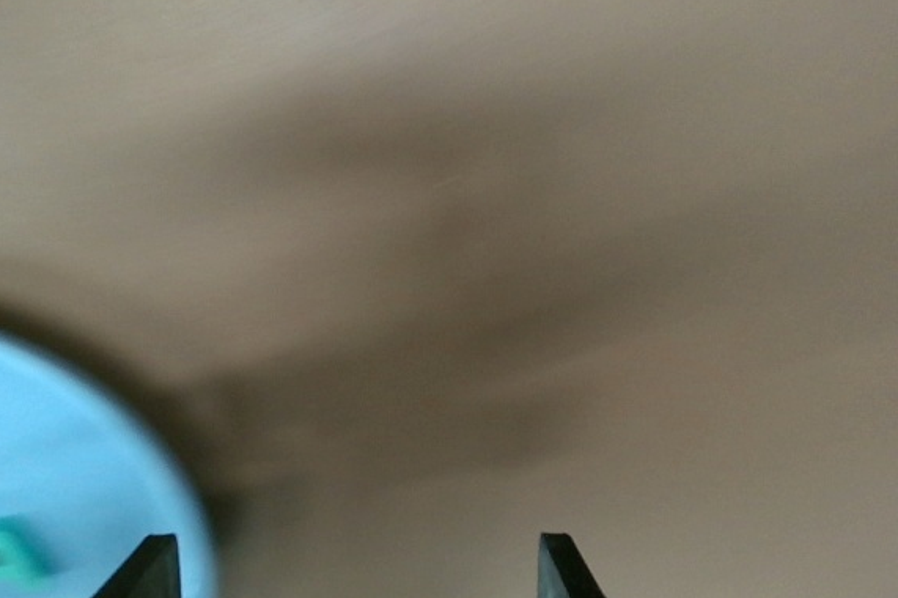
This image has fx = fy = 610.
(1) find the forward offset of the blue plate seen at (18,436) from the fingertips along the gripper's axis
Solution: 0.048 m
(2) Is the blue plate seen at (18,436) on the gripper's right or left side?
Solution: Left
